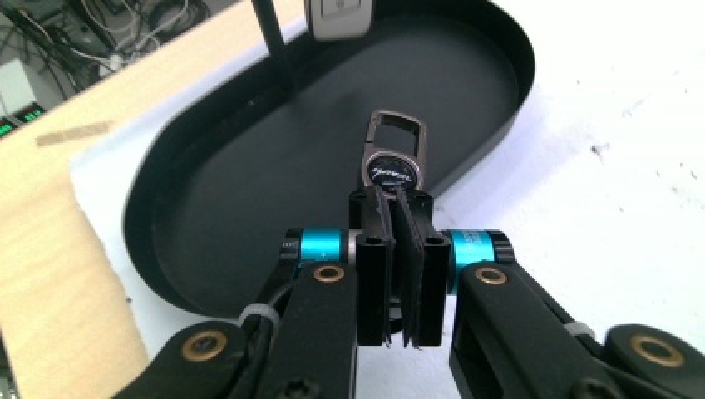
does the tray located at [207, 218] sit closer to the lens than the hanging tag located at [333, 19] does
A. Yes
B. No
B. No
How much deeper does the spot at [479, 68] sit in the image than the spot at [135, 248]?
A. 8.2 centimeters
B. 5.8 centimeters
B. 5.8 centimeters
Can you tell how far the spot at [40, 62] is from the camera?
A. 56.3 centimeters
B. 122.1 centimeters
B. 122.1 centimeters
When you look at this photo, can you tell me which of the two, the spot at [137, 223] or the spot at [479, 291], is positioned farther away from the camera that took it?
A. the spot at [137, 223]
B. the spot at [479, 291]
A. the spot at [137, 223]
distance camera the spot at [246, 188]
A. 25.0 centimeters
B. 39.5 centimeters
A. 25.0 centimeters
